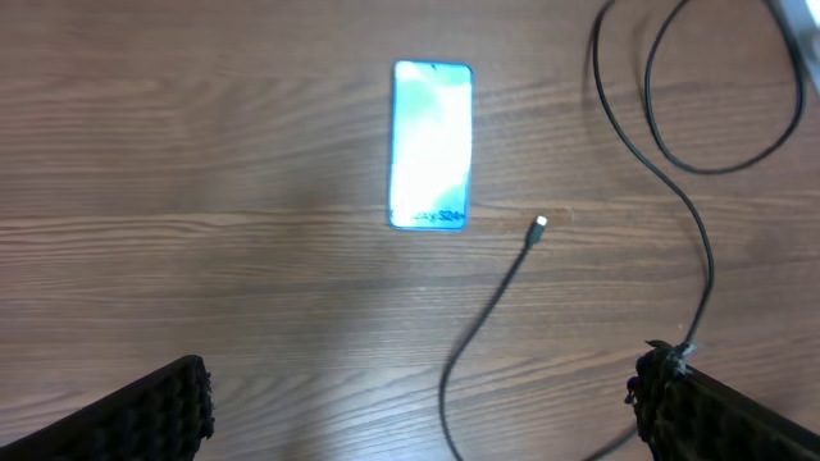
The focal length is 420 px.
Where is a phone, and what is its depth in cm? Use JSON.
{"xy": [431, 155], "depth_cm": 39.8}
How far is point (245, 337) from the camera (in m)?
0.399
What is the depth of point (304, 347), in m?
0.406
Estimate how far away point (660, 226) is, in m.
0.438
